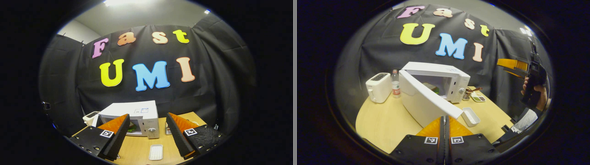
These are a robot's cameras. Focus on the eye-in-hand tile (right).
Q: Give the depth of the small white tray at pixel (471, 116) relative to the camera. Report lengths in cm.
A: 43.1 cm
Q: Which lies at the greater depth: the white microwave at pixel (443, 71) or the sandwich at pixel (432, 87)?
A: The sandwich
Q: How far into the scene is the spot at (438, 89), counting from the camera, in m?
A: 0.609 m
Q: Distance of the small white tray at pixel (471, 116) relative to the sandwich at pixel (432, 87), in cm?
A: 39.5 cm
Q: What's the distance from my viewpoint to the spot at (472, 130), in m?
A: 0.332 m
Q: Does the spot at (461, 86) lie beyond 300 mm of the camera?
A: Yes
